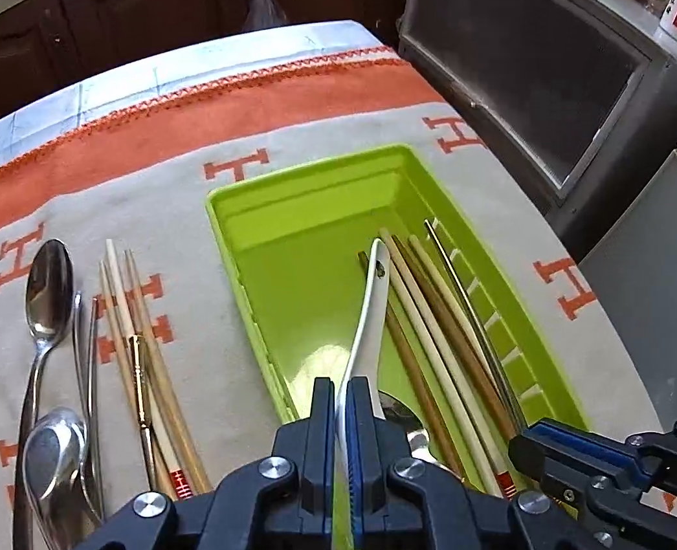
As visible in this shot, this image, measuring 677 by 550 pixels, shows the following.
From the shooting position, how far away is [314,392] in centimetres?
11.1

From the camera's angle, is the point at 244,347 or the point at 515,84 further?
the point at 515,84

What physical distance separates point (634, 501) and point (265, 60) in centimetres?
42.4

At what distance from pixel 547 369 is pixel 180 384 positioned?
0.177 metres

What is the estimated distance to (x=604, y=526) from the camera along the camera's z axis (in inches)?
3.14

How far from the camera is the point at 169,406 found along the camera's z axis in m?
0.176

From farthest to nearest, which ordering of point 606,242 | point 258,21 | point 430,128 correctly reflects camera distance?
point 258,21, point 606,242, point 430,128

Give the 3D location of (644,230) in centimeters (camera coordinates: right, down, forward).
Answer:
(45.8, -7.1, 46.4)

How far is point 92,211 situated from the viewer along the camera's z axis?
0.240m

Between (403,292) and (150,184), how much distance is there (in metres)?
0.187

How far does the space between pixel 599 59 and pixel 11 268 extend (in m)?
0.711

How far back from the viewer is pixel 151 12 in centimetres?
60.0

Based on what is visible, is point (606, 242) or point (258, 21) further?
point (258, 21)

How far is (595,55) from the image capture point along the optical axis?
1.385 feet

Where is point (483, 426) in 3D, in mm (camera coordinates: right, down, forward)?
(72, 74, 178)

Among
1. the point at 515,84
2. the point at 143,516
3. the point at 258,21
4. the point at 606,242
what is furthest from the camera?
the point at 258,21

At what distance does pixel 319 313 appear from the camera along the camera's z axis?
21.0 cm

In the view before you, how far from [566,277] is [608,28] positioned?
1.417 ft

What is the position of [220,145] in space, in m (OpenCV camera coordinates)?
(-0.087, -0.096, 0.276)

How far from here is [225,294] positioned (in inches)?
8.44

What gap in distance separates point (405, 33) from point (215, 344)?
898 mm

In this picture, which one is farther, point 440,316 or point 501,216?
point 501,216

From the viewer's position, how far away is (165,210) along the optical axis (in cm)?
24.3
